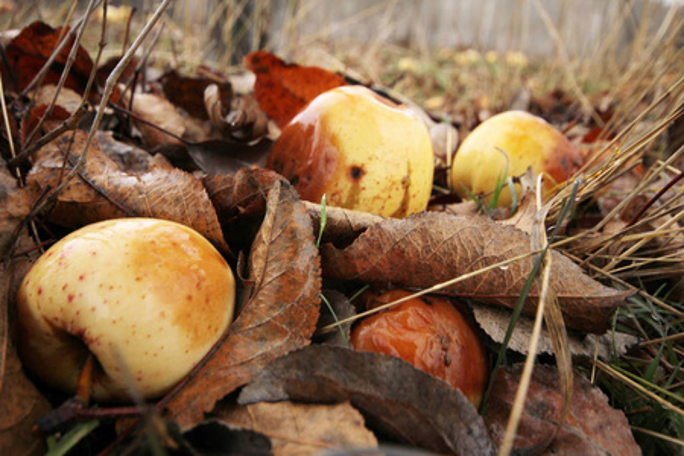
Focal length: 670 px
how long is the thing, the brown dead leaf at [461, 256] Around 4.1 inches
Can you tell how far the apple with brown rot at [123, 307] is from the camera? Around 7.2 inches
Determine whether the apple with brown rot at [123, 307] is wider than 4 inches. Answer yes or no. No
